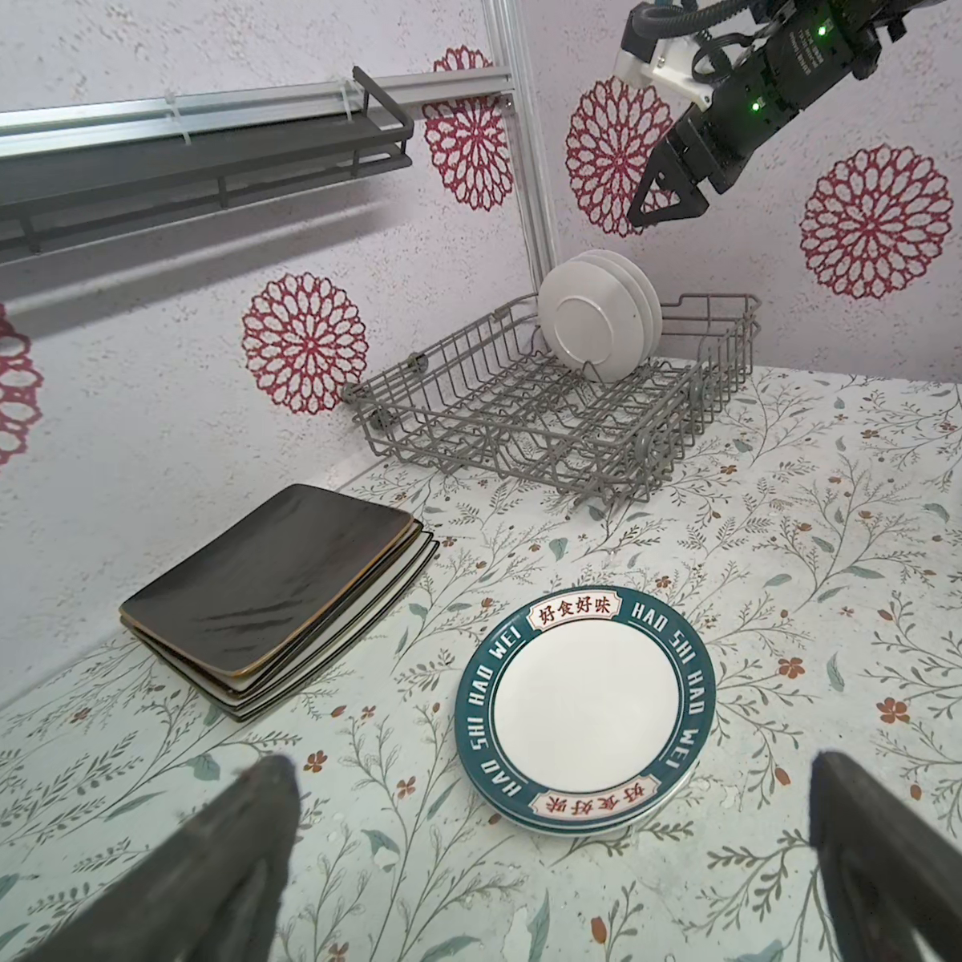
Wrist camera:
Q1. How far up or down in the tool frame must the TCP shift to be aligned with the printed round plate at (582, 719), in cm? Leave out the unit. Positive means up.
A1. -21.8

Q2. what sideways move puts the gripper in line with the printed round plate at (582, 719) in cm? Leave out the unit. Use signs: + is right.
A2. 1.9

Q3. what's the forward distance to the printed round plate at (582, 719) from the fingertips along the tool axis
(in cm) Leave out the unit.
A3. 20.0

